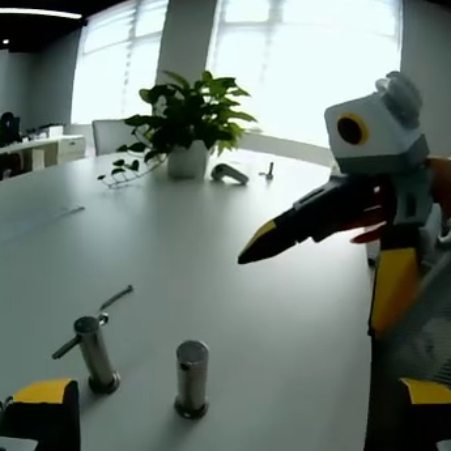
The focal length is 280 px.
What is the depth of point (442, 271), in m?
0.234
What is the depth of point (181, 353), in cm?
15.8
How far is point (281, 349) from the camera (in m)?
0.259
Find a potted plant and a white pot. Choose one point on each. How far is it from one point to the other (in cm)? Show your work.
Potted plant: pixel (204, 127), depth: about 75.0 cm
White pot: pixel (187, 162), depth: about 82.8 cm
Gap in the image plane: about 10.4 cm
Depth gap = 82.8 - 75.0 = 7.8 cm
Straight-line distance = sqrt(gap in the image plane^2 + depth gap^2) = sqrt(10.4^2 + 7.8^2) = 13.0 cm
